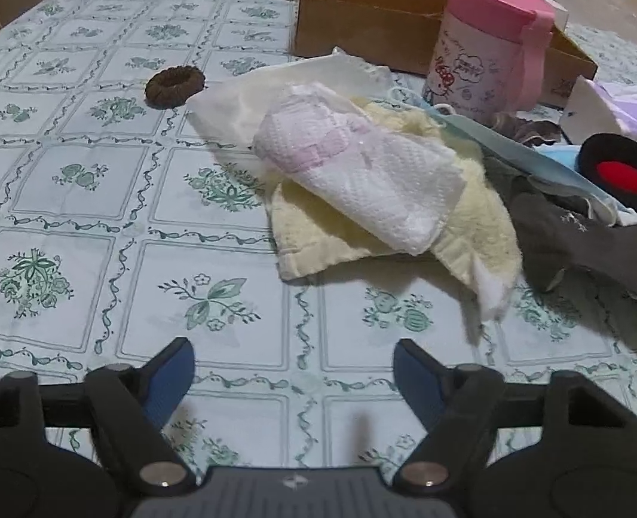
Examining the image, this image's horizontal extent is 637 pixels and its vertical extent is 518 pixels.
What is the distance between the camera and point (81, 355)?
19.3 centimetres

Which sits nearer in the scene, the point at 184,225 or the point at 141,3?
the point at 184,225

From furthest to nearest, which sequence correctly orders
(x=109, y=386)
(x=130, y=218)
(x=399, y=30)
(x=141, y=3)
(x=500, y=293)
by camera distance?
1. (x=141, y=3)
2. (x=399, y=30)
3. (x=130, y=218)
4. (x=500, y=293)
5. (x=109, y=386)

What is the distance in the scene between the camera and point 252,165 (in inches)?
11.64

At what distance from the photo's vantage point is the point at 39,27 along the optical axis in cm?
41.9

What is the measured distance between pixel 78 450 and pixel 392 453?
137mm

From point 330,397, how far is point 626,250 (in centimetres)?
20.3

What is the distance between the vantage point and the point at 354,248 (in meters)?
0.240

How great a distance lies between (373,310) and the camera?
237mm

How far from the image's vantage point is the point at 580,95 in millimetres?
368

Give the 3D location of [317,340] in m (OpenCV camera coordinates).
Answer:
(0.000, 0.041, 0.220)

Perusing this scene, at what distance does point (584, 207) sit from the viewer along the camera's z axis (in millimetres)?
282

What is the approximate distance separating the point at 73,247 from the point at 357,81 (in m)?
0.252

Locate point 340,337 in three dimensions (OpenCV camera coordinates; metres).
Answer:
(0.011, 0.040, 0.223)

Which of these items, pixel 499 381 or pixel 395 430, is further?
pixel 395 430

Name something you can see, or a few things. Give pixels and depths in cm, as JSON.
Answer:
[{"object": "pale yellow towel", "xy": [342, 242], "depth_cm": 24.2}]

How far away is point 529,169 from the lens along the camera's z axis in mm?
272

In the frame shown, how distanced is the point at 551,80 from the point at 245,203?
372mm
